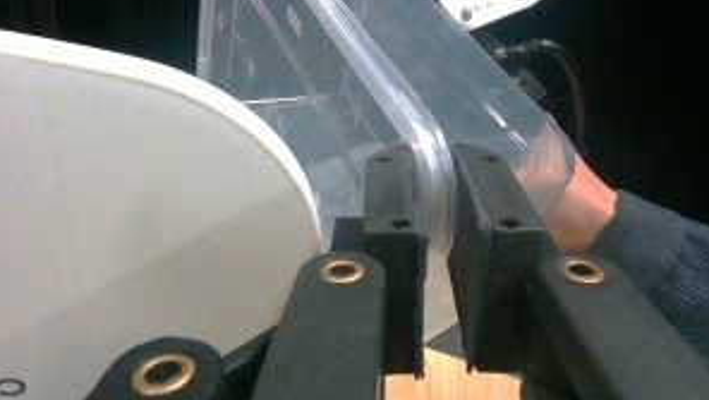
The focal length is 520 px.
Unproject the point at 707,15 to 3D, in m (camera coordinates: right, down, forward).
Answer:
(0.682, -0.355, 0.941)

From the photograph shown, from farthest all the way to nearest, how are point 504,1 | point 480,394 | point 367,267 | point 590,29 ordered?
1. point 590,29
2. point 480,394
3. point 504,1
4. point 367,267

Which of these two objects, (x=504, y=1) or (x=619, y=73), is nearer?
(x=504, y=1)

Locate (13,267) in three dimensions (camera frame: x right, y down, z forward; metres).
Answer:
(-0.066, 0.013, 0.106)

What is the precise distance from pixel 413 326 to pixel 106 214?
0.062m

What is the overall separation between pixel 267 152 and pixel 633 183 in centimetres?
121.1

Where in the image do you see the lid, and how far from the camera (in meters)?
[56, 219], 0.102 meters

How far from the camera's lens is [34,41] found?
89 millimetres

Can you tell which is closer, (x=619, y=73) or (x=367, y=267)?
(x=367, y=267)

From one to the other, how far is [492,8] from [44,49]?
9.17 inches

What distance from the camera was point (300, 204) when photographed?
108 mm

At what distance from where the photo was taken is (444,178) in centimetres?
10.4

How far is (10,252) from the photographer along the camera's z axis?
10.4 cm

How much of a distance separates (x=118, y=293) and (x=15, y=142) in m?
0.037

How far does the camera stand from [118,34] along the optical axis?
1279mm

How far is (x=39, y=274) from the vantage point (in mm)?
107

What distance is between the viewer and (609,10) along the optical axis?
0.994 meters

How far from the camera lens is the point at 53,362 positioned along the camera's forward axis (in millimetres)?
120

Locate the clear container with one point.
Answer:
(355,39)
